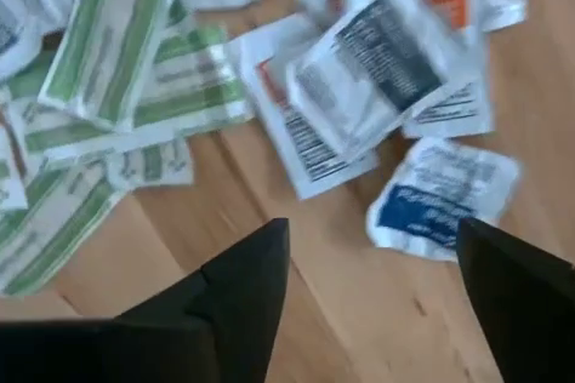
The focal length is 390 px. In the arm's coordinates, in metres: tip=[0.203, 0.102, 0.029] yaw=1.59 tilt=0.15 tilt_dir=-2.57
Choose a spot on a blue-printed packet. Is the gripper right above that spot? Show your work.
Blue-printed packet: at (444, 194)
Spot straight below the gripper: (379, 189)
Error right in the picture ≈ 0.025 m
Error up in the picture ≈ -0.001 m
Picture right, in the arm's axes = (cos(yaw), sin(yaw)) = (cos(1.59), sin(1.59)) = (-0.019, 1.000)
Picture up, in the arm's axes = (-sin(yaw), cos(yaw)) = (-1.000, -0.019)
Move = error right · picture right + error up · picture up = 0.025 · (-0.019, 1.000) + (-0.001) · (-1.000, -0.019) = (0.001, 0.025) m
Goal = tip + move = (0.203, 0.102) + (0.001, 0.025) = (0.204, 0.127) m
Distance to move = √(0.001² + 0.025²) = 0.025 m
Lined up (within 0.02 m)? 0.025 ≥ 0.02, so no
